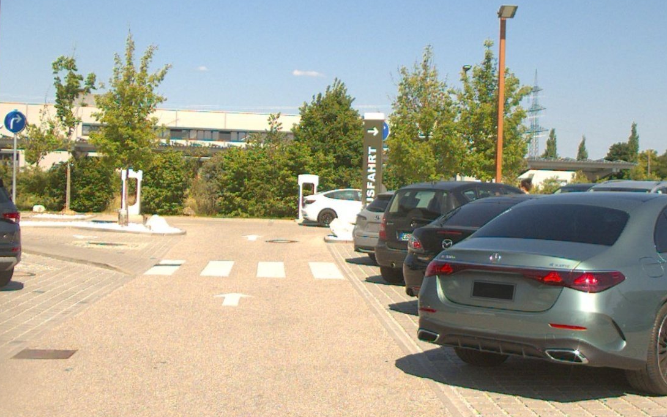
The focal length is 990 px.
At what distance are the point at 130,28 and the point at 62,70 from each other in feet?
42.2

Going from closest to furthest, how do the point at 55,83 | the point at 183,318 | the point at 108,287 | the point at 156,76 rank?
the point at 183,318 → the point at 108,287 → the point at 156,76 → the point at 55,83

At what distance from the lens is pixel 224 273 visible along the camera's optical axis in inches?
675

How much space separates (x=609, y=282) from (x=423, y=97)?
66.7 ft

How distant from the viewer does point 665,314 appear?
7.33 meters

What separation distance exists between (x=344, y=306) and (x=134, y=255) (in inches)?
363

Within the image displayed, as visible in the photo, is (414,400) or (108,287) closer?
(414,400)

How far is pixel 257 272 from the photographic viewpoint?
17278 mm

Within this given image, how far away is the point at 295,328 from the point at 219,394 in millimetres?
3337

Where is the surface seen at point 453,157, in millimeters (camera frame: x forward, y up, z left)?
(27827, 1379, -3386)

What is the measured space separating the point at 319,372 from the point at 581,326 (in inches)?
86.1

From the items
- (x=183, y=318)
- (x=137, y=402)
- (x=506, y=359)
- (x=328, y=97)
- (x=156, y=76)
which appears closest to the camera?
(x=137, y=402)

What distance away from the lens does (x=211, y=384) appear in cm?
767

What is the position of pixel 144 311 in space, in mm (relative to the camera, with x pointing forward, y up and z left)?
(11878, -1183, 2270)

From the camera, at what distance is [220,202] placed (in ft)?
137

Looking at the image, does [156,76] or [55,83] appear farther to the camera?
[55,83]

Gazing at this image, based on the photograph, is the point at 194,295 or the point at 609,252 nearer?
the point at 609,252

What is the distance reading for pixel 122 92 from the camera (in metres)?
26.9

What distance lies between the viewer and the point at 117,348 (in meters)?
9.16

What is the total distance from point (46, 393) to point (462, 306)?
318cm

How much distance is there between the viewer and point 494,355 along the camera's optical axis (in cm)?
862

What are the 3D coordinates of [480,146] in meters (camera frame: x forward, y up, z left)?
(27.69, 1.64, -4.09)

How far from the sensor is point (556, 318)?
7.07 m
